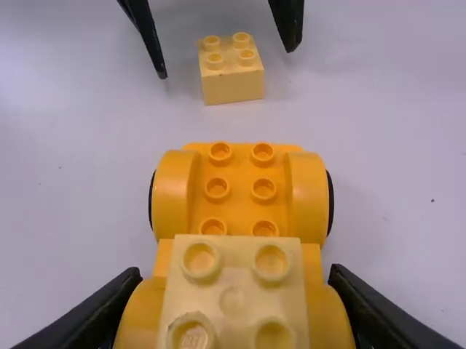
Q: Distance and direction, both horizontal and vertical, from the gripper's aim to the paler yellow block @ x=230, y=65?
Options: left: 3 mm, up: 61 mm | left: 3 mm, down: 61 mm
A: left: 3 mm, up: 61 mm
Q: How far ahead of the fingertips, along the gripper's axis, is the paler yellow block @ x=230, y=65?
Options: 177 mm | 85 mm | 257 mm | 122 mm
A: 85 mm
